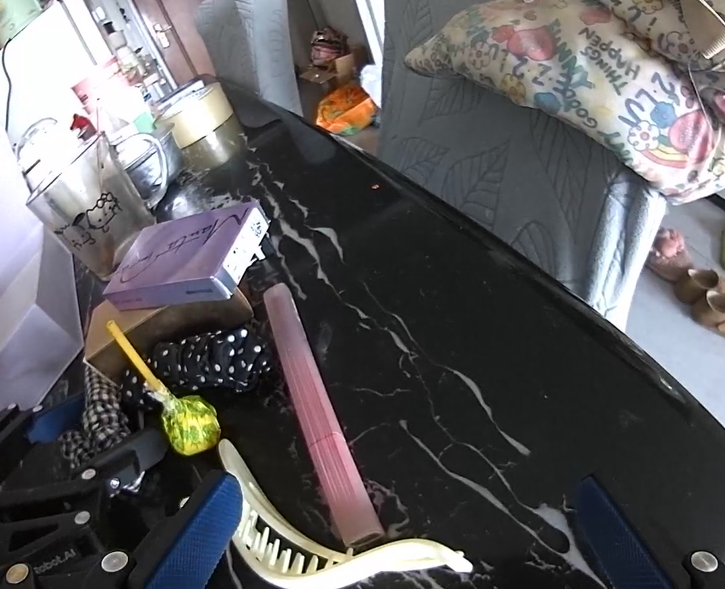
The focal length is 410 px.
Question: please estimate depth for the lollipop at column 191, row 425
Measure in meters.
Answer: The distance between the lens and the lollipop at column 191, row 425 is 0.16 m.

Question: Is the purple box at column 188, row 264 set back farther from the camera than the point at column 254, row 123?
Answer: no

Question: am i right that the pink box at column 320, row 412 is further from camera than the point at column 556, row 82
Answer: no

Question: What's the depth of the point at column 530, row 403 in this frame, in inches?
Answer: The point at column 530, row 403 has a depth from the camera of 5 in.

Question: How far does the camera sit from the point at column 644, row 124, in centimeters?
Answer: In camera coordinates, the point at column 644, row 124 has a depth of 19 cm.

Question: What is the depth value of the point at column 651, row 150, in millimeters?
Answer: From where the picture was taken, the point at column 651, row 150 is about 199 mm away.

